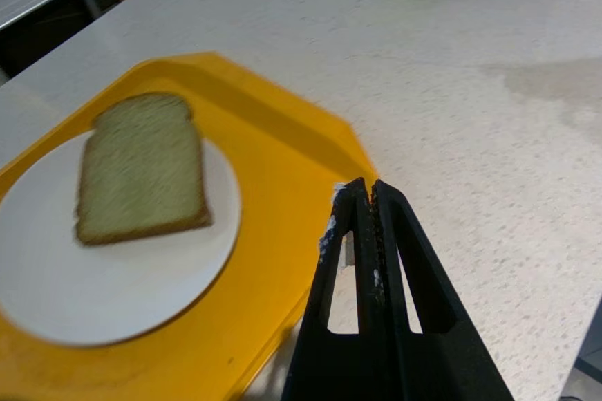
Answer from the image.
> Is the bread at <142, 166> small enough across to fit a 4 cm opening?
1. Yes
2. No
2
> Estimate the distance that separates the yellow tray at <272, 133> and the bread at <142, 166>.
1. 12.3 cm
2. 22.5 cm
1
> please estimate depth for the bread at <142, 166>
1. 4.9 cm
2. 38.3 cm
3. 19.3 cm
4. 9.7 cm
2
